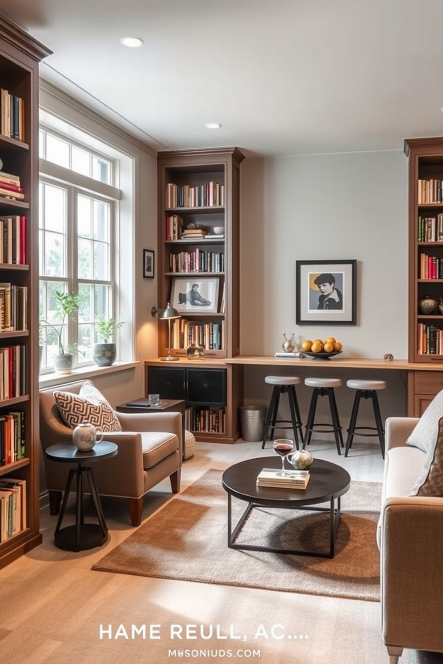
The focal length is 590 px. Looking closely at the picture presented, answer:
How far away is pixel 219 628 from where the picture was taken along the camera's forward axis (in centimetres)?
236

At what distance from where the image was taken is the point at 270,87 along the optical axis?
13.1 feet

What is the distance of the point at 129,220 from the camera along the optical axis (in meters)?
5.27

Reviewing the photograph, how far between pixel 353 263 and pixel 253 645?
4.09m

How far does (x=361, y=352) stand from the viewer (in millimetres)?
5730

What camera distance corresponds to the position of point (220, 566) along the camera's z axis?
2910mm

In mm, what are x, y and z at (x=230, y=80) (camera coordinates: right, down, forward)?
(60, -1658, 3893)

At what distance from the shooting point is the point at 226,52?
346 cm

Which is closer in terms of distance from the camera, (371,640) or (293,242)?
(371,640)

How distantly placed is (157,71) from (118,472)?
250 cm

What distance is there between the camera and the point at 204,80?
3906 millimetres

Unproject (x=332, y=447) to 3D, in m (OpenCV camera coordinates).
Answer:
(1.03, 1.08, 5.50)

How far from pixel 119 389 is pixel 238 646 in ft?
10.2

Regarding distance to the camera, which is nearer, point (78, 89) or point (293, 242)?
point (78, 89)

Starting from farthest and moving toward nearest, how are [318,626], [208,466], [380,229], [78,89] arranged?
[380,229] > [208,466] > [78,89] > [318,626]

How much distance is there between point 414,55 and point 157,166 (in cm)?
292

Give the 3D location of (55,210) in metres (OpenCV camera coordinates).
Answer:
(-1.22, -0.89, 4.32)

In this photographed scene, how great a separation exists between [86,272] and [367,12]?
2.84 metres

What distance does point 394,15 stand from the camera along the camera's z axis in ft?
9.86

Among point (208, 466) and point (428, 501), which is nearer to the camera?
point (428, 501)

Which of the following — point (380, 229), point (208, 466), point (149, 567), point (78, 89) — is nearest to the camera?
point (149, 567)

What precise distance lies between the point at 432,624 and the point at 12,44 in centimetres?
314

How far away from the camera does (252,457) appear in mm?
5102
